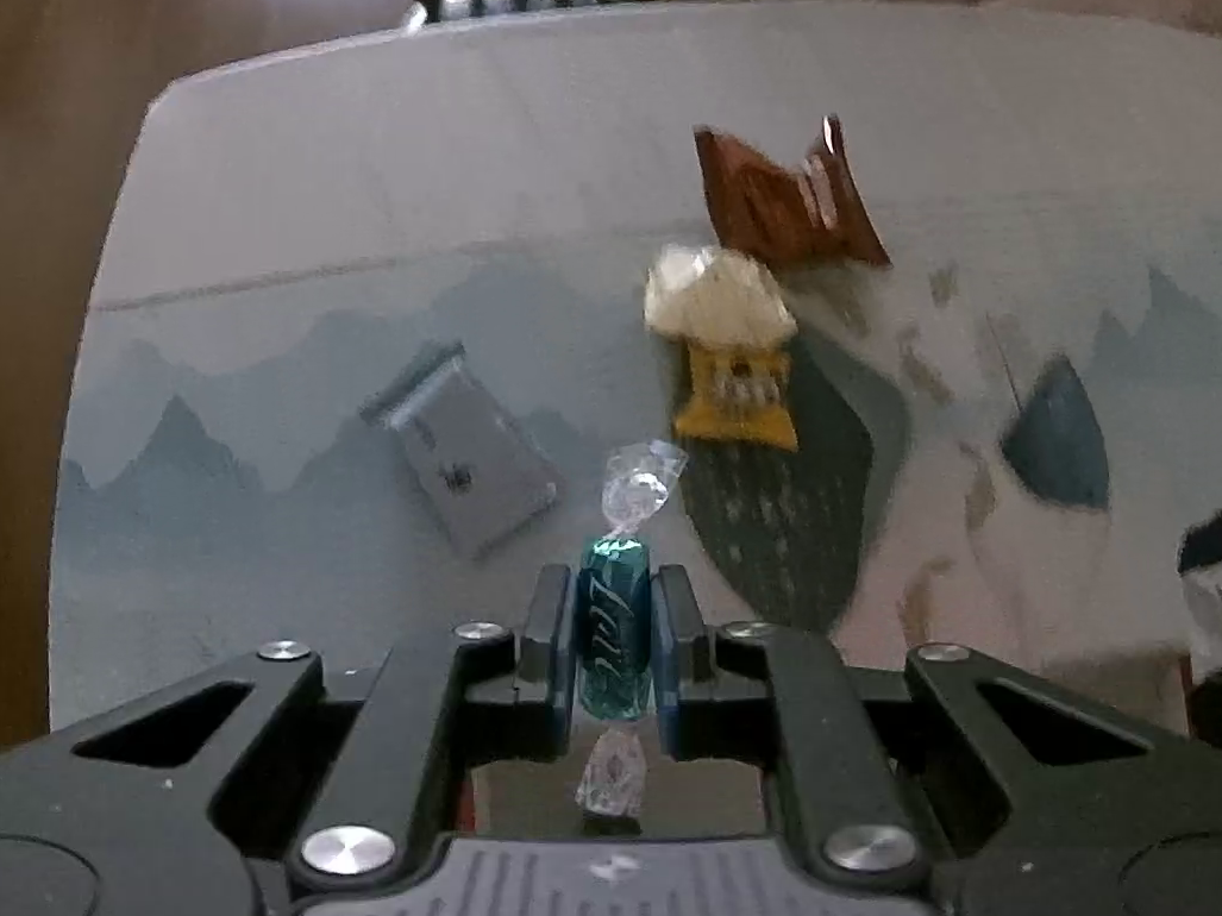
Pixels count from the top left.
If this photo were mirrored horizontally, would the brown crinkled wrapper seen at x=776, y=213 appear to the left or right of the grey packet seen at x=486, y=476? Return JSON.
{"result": "left"}
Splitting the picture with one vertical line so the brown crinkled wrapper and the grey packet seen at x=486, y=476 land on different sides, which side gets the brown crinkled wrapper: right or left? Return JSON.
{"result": "right"}
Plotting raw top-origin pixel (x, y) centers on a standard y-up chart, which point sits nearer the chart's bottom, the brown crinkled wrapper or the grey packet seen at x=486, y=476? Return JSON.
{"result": "the brown crinkled wrapper"}
